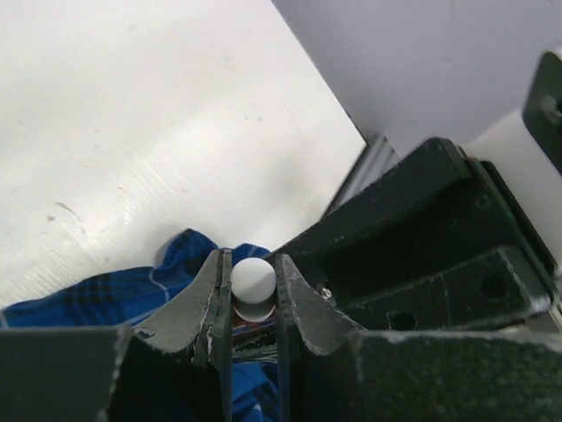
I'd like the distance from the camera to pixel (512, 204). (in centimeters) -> 14.7
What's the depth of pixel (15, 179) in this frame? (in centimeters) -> 31.1
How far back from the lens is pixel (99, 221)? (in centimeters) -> 35.1
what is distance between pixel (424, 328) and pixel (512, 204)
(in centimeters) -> 5.7
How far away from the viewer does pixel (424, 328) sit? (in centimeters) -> 13.8
